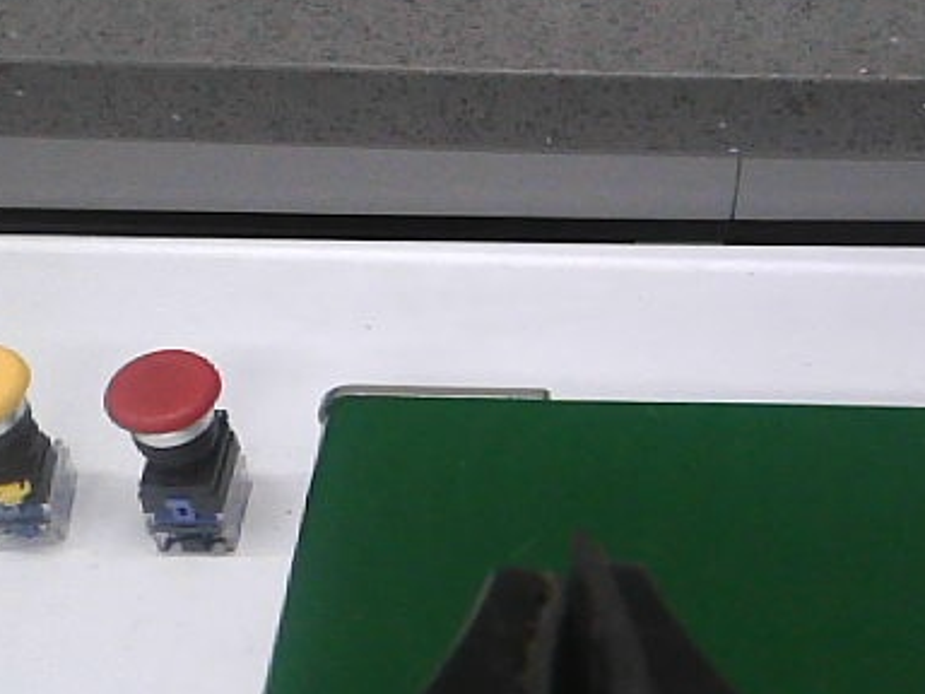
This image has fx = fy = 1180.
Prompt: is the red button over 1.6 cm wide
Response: yep

